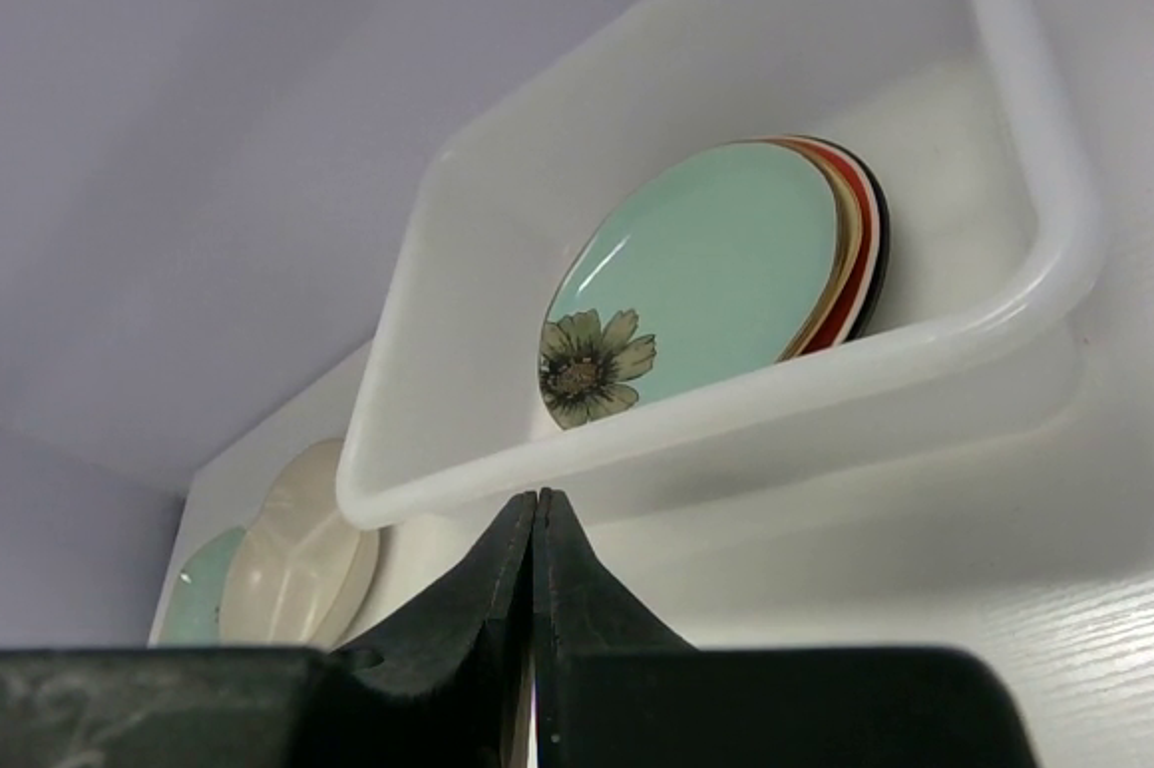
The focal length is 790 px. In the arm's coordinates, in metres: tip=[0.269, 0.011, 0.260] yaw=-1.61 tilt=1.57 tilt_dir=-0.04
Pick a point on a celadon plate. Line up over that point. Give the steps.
Celadon plate: at (707, 277)
Going straight down, the gripper lands at: (984, 765)
Error right in the image ≈ -0.042 m
Error up in the image ≈ 0.247 m
Image right, in the arm's axes = (cos(yaw), sin(yaw)) = (cos(-1.61), sin(-1.61)) = (-0.039, -0.999)
Image up, in the arm's axes = (-sin(yaw), cos(yaw)) = (0.999, -0.039)
Move = error right × image right + error up × image up = -0.042 × (-0.039, -0.999) + 0.247 × (0.999, -0.039) = (0.248, 0.032) m
New position = tip + move = (0.269, 0.011) + (0.248, 0.032) = (0.517, 0.043) m
Length of the move = √(0.248² + 0.032²) = 0.250 m
Lined up already (within 0.02 m)? 0.250 ≥ 0.02, so no
